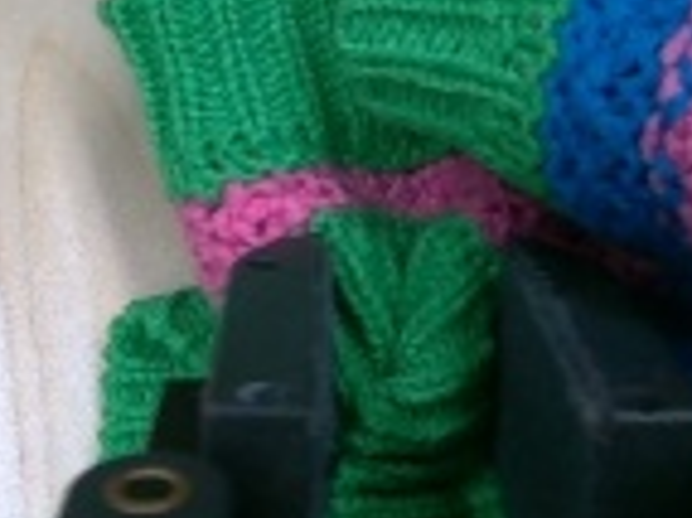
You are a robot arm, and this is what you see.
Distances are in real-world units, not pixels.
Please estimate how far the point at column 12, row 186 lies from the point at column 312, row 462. 7.8 cm
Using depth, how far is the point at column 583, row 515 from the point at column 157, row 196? 7.8 cm
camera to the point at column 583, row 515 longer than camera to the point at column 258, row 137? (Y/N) N
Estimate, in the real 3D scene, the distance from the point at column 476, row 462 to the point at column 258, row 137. 3.6 cm
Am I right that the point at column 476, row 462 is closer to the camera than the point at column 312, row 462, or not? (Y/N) N
